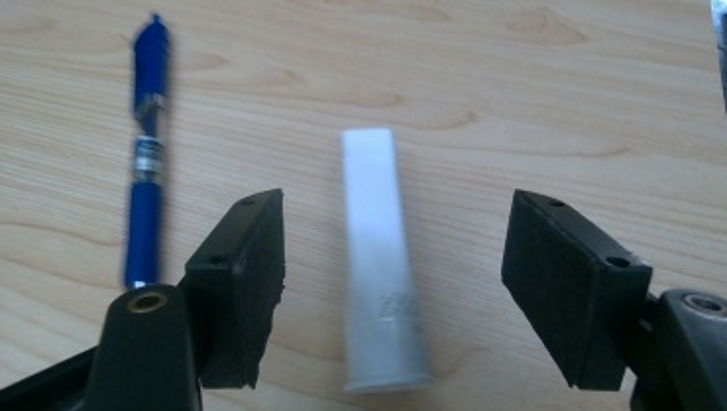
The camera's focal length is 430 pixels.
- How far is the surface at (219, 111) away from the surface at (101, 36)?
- 7.8 cm
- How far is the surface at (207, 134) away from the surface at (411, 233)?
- 9.5 cm
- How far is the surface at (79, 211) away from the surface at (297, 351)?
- 10.2 cm
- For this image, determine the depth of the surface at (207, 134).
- 17.9 cm
